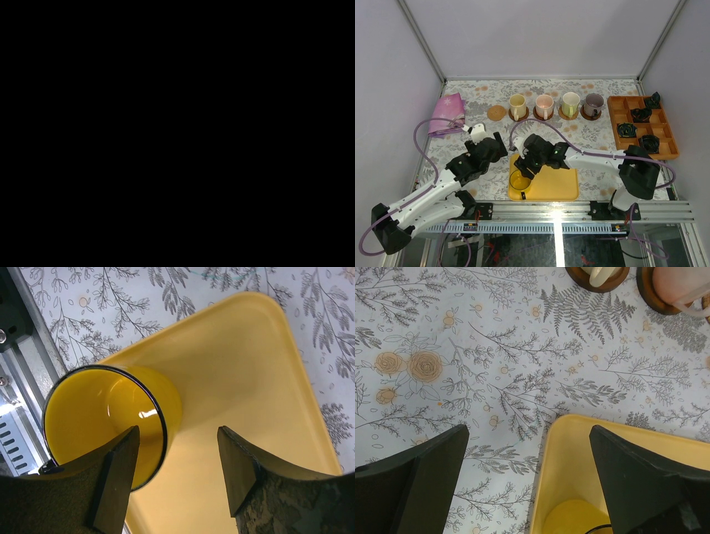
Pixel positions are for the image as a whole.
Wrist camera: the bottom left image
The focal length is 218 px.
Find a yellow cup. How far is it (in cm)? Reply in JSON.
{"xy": [105, 422], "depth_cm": 20.4}
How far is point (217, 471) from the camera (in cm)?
22.2
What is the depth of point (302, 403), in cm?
19.6
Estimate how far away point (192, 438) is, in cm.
22.0
